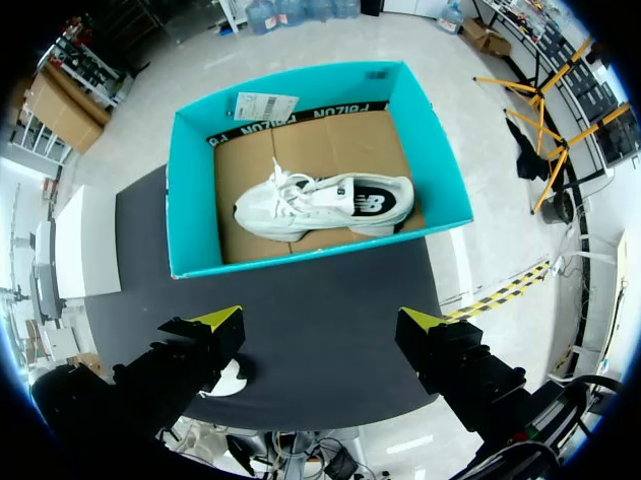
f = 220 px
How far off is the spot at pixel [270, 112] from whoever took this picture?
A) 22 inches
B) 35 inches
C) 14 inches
C
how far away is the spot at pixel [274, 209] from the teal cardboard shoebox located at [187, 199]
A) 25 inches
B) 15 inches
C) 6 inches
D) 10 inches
C
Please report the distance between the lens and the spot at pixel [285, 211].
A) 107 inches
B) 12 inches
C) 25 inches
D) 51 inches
B
